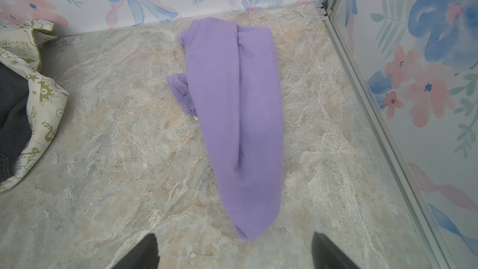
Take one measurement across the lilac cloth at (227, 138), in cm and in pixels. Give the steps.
Actual size ≈ 39.3 cm
Edge pixels: (218, 19), (235, 229)
Size in the image = √((235 - 218)² + (229 - 19)²) = 211 px
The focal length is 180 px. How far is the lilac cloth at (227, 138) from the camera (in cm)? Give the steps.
Depth = focal length × actual size / size in the image = 180 × 39.3 / 211 = 33.5 cm
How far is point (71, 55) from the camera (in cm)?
45.1
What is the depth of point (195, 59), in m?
0.369
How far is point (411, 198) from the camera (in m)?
0.310
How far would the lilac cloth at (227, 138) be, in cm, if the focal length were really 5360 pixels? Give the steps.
Depth = focal length × actual size / size in the image = 5360 × 39.3 / 211 = 998.3 cm
